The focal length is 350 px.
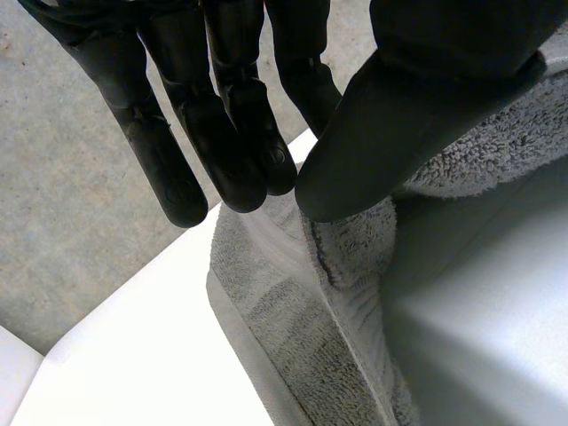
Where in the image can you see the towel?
(302, 337)

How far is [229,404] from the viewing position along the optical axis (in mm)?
224

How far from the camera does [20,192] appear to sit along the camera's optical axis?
1.882 feet

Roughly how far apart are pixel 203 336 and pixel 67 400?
21.1 centimetres

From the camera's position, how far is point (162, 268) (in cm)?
56.8

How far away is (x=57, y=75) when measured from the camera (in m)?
0.566

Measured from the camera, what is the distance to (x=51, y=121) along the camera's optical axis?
1.882ft

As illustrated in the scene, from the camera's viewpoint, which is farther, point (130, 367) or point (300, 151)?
point (300, 151)

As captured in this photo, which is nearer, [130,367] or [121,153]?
[130,367]

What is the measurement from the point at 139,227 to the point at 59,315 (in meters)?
0.210

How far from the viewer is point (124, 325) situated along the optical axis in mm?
463

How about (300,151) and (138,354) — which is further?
(300,151)

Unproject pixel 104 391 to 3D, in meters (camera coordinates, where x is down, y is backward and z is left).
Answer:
(0.175, -0.343, 0.179)

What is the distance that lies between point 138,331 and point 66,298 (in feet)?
1.005

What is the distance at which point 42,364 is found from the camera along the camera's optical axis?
57.2 cm

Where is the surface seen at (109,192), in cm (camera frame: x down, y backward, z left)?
(-4.3, -62.4, 31.5)

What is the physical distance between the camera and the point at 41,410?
0.414 metres
